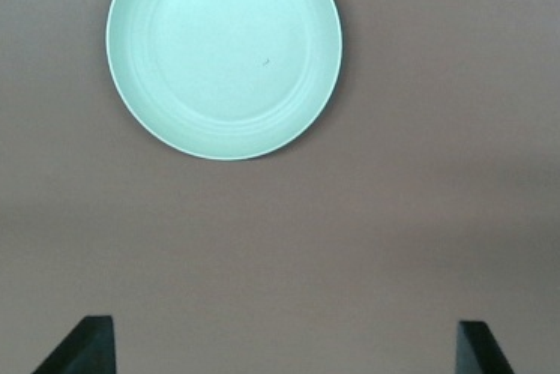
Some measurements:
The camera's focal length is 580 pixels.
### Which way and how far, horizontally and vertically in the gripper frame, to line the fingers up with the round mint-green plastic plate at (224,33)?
Left by 8.9 cm; up by 9.6 cm.

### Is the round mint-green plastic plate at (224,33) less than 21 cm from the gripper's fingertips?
Nope.

